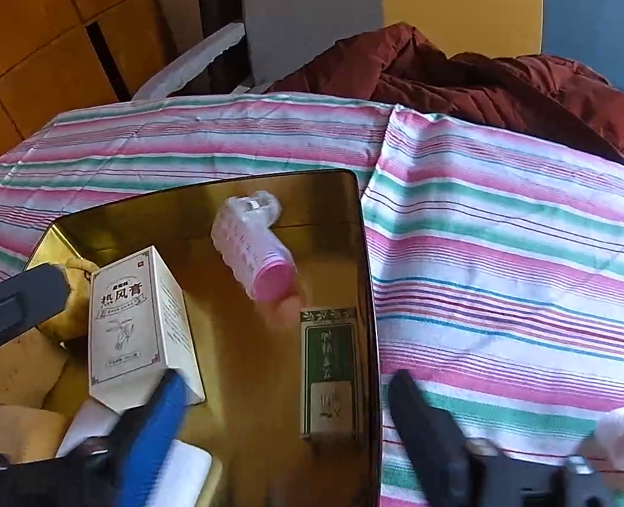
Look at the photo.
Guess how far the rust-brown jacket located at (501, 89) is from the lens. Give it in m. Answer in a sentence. The rust-brown jacket located at (501, 89) appears at a camera distance of 0.404 meters.
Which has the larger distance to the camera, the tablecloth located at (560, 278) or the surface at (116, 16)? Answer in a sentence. Of the tablecloth located at (560, 278) and the surface at (116, 16), the more distant from the viewpoint is the surface at (116, 16).
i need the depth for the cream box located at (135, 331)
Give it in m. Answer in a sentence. The camera's distance to the cream box located at (135, 331) comes out to 0.181 meters.
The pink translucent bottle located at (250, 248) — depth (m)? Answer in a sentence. From the lens, the pink translucent bottle located at (250, 248) is about 0.231 meters away.
